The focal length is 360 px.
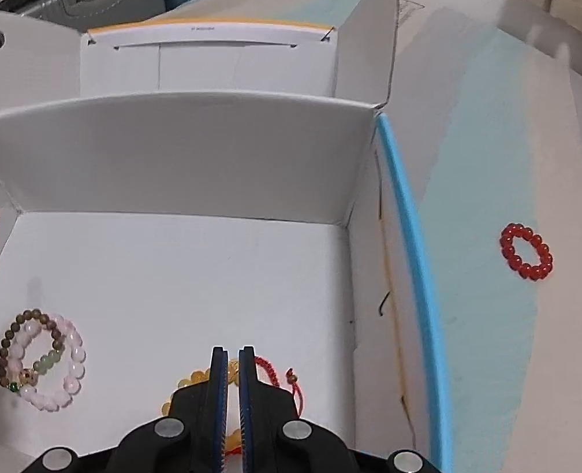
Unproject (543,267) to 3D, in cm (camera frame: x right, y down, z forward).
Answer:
(27.3, 2.4, 31.0)

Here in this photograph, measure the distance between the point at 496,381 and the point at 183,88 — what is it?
463 mm

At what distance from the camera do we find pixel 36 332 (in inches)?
8.51

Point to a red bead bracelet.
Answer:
[526,252]

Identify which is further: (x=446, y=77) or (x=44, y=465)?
(x=446, y=77)

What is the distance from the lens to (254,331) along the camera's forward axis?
242mm

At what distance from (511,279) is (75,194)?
412mm

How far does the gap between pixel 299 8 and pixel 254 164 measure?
0.697m

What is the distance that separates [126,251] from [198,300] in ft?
0.260

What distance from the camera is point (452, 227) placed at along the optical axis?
326 mm

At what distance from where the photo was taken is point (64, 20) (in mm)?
569

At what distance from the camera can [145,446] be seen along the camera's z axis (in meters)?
0.063

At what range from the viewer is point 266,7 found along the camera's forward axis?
0.727 meters

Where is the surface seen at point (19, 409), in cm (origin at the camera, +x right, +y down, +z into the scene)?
(-19.5, 12.4, 18.0)

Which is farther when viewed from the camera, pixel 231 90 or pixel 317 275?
pixel 317 275

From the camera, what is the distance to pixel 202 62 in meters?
0.406

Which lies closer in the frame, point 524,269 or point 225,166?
point 225,166

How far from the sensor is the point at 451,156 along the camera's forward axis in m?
0.408
